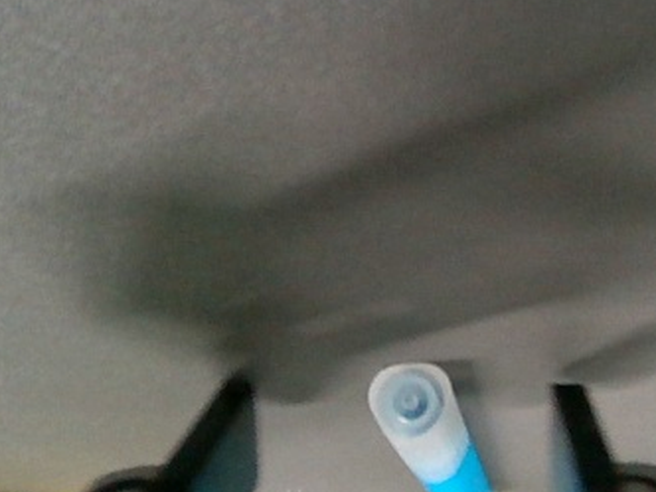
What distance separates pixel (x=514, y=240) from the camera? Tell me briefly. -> Looks like 4.0 inches.
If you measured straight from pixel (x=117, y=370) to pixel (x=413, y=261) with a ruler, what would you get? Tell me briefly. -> 2.7 inches
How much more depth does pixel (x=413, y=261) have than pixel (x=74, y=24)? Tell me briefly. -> 1.5 inches, approximately.
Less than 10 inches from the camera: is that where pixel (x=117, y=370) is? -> yes
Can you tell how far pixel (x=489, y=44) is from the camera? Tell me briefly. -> Close to 2.7 inches.
